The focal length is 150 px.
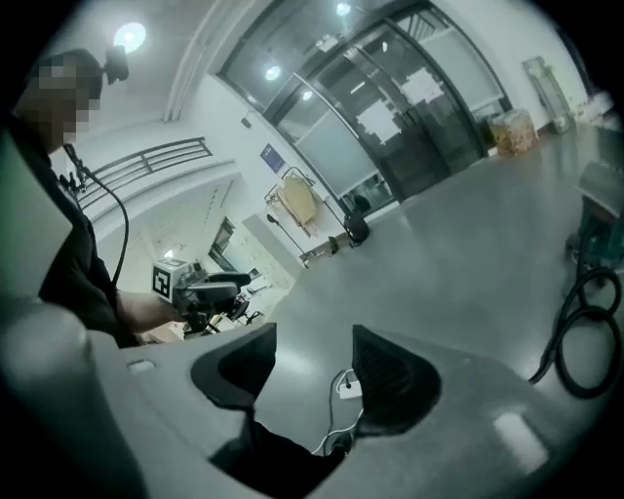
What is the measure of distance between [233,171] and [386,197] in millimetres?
2786

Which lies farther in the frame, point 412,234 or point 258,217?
point 258,217

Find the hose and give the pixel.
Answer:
(586, 341)

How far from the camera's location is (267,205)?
2470mm

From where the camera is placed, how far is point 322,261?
2.616m

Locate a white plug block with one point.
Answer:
(349, 392)

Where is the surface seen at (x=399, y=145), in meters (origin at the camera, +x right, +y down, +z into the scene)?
(1.228, -1.496, 1.669)

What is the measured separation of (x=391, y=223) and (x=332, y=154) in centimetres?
141.3

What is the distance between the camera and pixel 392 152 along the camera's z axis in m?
1.763

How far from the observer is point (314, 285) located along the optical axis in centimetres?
214.7

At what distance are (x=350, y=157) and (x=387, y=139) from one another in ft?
2.018

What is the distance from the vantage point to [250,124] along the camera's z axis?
1881 millimetres

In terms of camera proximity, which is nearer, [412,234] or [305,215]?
[412,234]

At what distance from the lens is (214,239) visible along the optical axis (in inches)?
170.82

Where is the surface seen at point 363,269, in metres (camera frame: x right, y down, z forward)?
(0.563, 0.217, 1.608)

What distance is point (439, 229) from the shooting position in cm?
115.9

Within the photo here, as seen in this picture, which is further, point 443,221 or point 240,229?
point 240,229

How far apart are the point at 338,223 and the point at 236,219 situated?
2.447 meters

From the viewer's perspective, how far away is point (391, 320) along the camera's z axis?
2.963 ft
